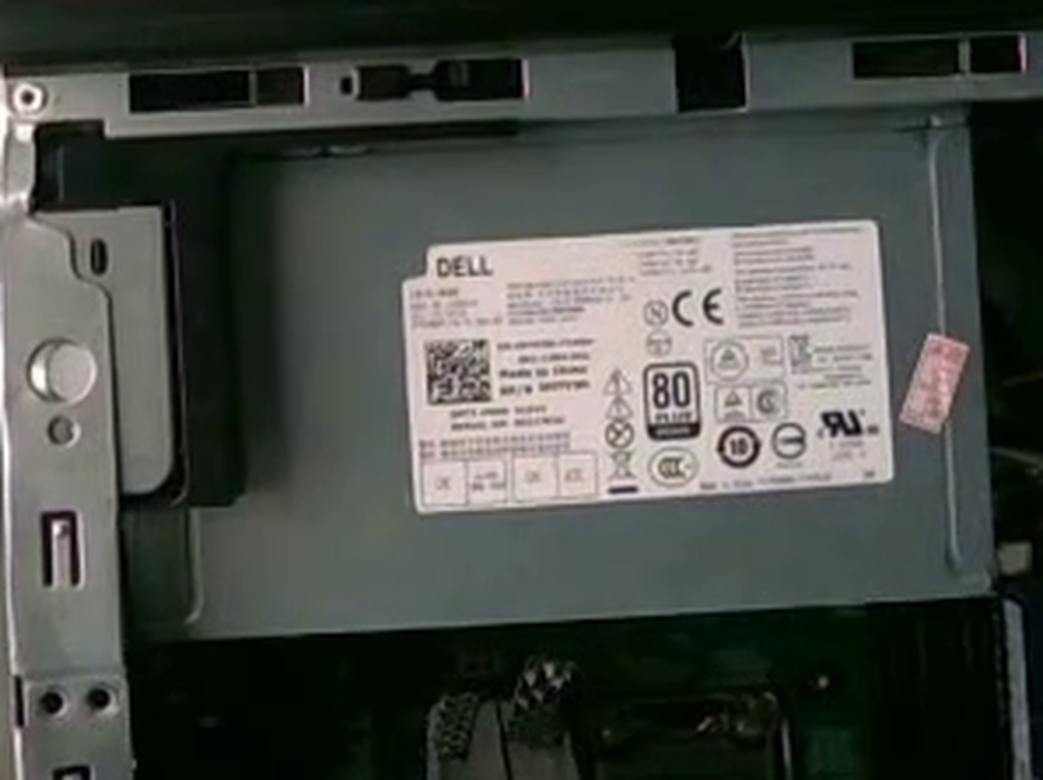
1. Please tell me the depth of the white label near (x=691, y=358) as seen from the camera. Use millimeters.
220 mm.
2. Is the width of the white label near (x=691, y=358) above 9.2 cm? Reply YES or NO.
NO.
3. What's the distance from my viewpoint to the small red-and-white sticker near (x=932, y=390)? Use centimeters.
22.1 cm.
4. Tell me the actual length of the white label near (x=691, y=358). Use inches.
3.0 in.
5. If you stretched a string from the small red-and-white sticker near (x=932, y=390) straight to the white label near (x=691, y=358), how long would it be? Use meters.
0.039 m.
